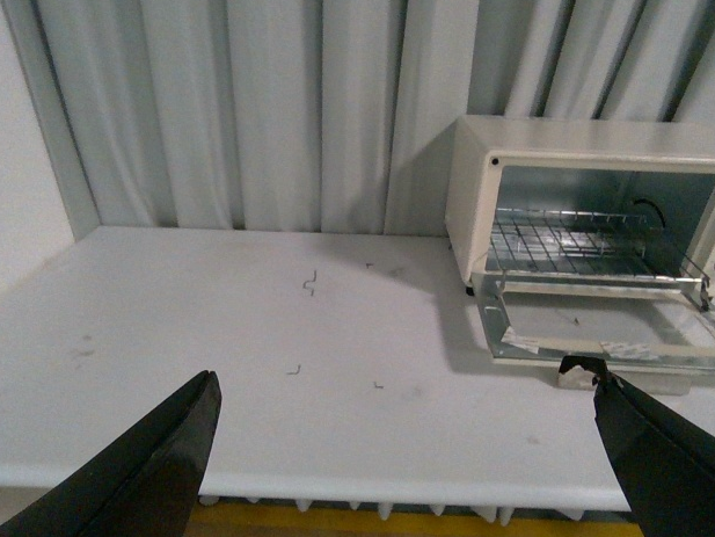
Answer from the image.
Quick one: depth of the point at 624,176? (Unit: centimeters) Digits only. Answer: 67.8
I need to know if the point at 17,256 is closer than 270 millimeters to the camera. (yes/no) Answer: no
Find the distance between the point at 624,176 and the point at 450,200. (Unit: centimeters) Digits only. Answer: 26.1
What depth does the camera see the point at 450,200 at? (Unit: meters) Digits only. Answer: 0.670
